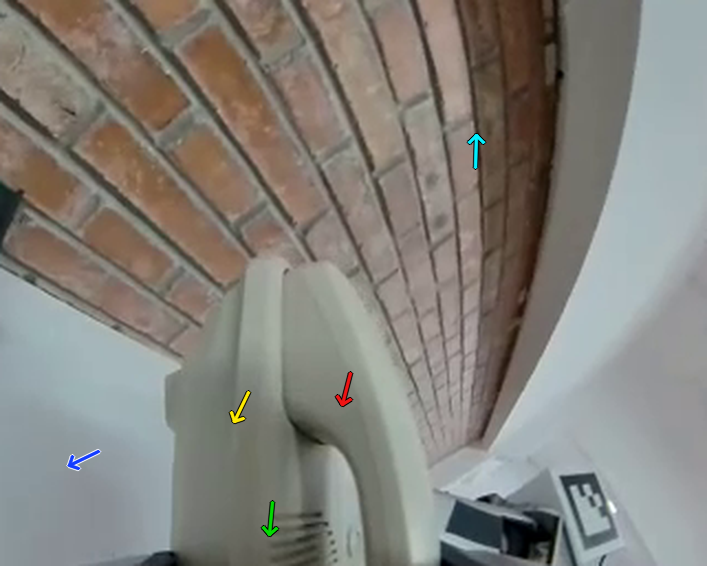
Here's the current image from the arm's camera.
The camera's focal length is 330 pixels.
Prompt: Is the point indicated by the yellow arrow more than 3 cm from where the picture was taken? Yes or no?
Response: Yes.

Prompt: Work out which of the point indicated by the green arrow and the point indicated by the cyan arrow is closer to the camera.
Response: The point indicated by the green arrow.

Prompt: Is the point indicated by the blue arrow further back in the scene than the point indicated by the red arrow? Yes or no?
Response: Yes.

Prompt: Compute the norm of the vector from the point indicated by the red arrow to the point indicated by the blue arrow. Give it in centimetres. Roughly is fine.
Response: 27 cm.

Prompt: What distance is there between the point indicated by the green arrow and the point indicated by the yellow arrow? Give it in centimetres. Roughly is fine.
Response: 3 cm.

